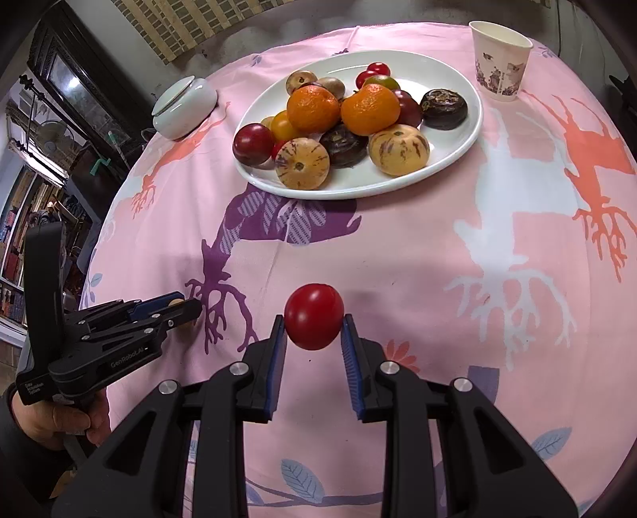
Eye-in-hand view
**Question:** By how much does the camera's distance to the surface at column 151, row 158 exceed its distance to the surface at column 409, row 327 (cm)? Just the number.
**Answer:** 25

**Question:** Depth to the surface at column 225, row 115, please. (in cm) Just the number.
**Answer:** 33

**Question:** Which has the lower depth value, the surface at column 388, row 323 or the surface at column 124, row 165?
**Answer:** surface at column 388, row 323

